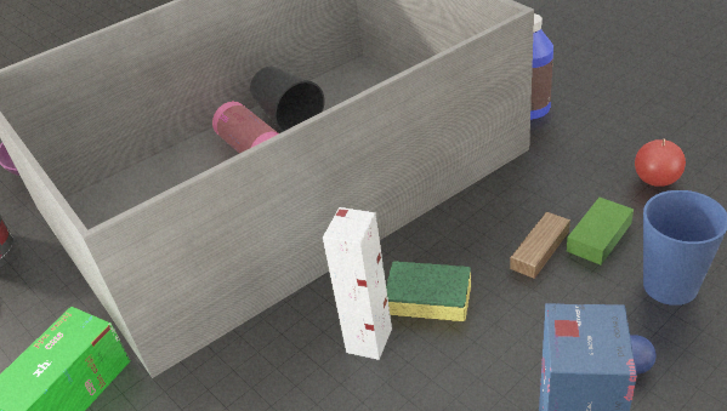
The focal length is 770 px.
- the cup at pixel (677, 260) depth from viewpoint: 32in
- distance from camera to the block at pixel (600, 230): 37in
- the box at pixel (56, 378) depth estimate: 31in
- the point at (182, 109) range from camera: 47in
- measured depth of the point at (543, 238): 37in
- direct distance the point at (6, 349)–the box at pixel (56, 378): 7in
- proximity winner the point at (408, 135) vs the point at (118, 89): the point at (408, 135)
